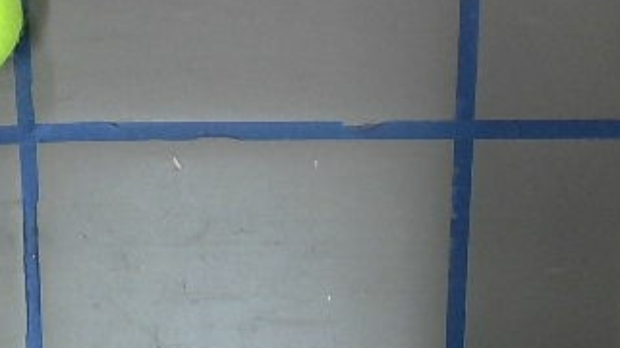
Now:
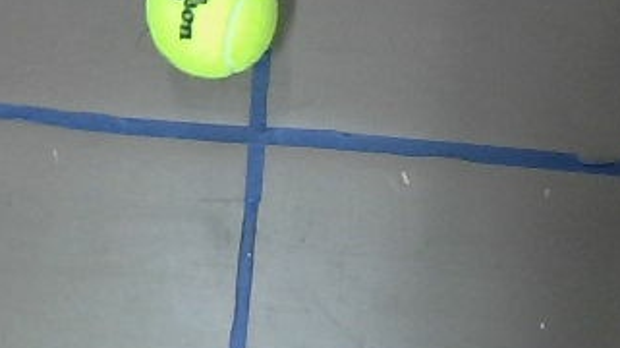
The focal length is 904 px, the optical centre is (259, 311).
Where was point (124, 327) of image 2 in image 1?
out of view
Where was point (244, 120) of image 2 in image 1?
[12, 120]
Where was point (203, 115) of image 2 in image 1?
out of view
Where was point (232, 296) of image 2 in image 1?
[23, 299]
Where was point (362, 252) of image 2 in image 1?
[144, 241]
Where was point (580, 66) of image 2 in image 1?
[331, 33]
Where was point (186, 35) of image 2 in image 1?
out of view
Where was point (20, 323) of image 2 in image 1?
out of view
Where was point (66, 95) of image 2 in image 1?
out of view
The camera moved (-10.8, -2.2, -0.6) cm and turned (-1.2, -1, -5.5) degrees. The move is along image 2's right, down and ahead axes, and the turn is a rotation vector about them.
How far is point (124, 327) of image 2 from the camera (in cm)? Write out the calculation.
In image 1: out of view, so can't triangulate
Depth ≈ 53.8 cm
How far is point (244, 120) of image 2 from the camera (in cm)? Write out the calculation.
In image 1: (12, 120)
Lens distortion: small
Corrected for the turn = (12, 120) rotated by (1.2, 1, 5.5) degrees = (48, 79)
Shift in x = 48 - 244 = -196 px
Pixels from centre = 48 - 259 = -211 px
Depth = (focal length * move right - pixels from centre * move ahead) / shift = (904 * (-10.8) - (-211) * (-0.6)) / (-196) = (-9763.2 - 126.6) / (-196) = -9889.8 / (-196) = 50.5 cm
